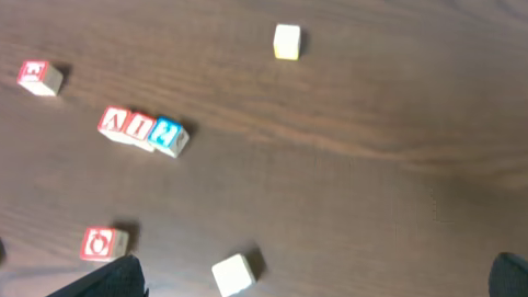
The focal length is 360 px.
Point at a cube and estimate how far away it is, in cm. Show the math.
Location: (41, 78)
Edges: (34, 93), (46, 61)
Size in the image = sqrt((46 - 34)^2 + (93 - 61)^2) = 34 px
Physical size: about 4.4 cm
Depth = focal length * physical size / size in the image = 360 * 4.4 / 34 = 46.6 cm
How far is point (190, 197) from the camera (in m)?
0.404
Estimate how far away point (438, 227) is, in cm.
39.1
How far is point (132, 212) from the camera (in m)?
0.398
